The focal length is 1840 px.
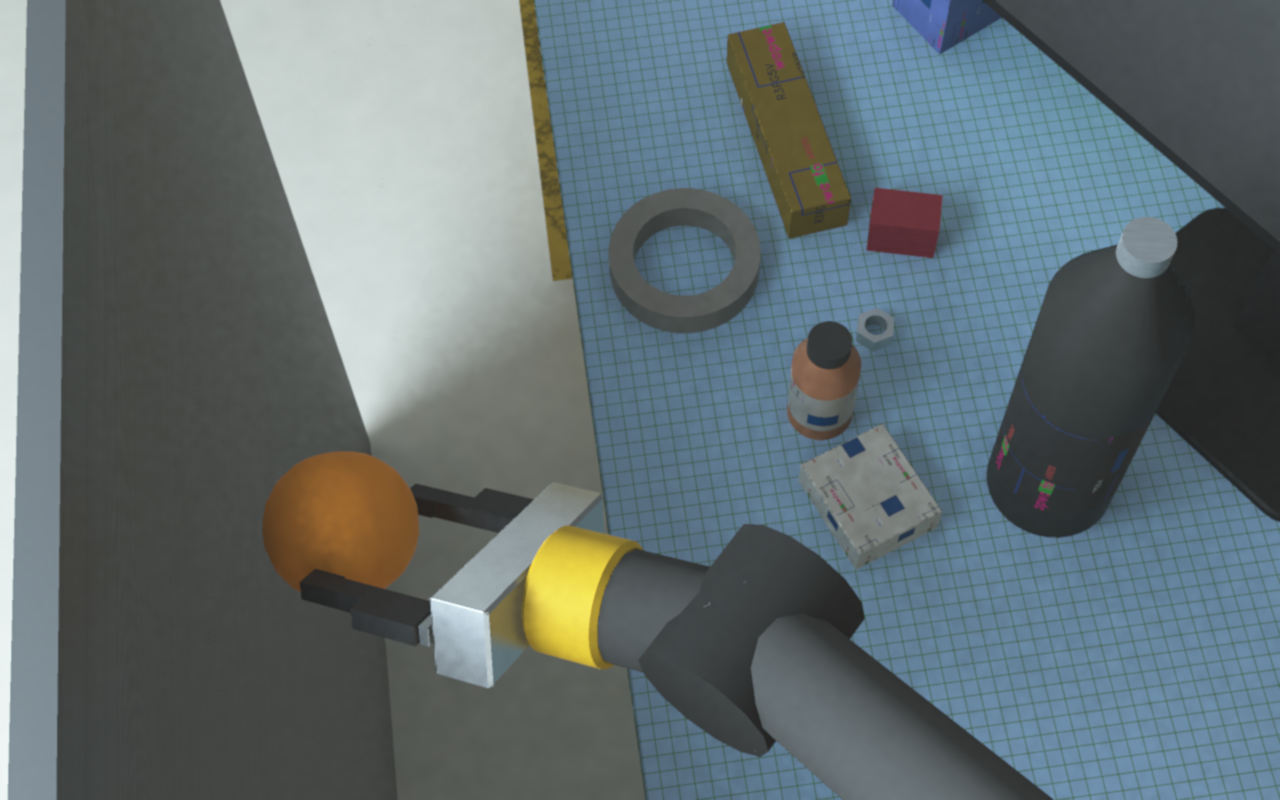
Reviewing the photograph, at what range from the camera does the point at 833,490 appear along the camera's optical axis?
4.118ft

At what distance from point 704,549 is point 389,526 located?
35.2cm

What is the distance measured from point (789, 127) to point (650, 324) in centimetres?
18.7

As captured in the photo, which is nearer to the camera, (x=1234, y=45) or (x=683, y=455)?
(x=1234, y=45)

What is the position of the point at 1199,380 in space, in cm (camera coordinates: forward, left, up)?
(130.9, -39.9, 1.4)

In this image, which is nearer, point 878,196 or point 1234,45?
point 1234,45

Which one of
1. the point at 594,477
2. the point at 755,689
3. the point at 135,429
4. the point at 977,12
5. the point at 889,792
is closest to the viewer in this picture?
the point at 889,792

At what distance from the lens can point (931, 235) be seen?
1.346 metres

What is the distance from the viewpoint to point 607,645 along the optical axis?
90.5 centimetres

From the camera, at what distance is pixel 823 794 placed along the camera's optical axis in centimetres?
118.6

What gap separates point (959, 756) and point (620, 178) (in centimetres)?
72.4

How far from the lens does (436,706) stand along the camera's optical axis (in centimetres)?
201.7

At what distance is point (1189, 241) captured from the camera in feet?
4.472

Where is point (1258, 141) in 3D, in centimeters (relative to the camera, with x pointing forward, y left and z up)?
(116.8, -39.3, 16.4)

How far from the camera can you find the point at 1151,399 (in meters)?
1.098

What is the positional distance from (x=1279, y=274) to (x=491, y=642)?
65.0cm

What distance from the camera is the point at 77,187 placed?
923 millimetres
